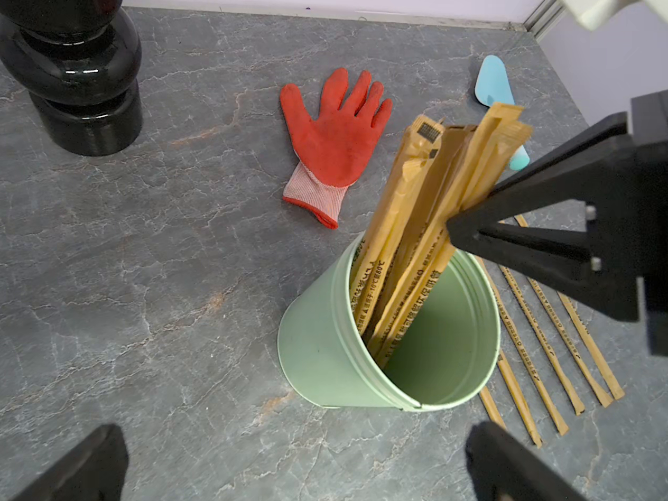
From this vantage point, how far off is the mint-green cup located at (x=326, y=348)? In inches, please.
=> Around 8.8 in.
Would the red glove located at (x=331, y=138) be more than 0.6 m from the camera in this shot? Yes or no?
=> No.
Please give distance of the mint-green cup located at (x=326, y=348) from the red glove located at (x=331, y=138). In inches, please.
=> Around 10.9 in.
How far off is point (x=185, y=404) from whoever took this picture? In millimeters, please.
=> Around 283 mm.
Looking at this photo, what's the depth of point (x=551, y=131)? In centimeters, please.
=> Around 62.9 cm.
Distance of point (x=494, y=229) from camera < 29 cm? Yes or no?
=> Yes.
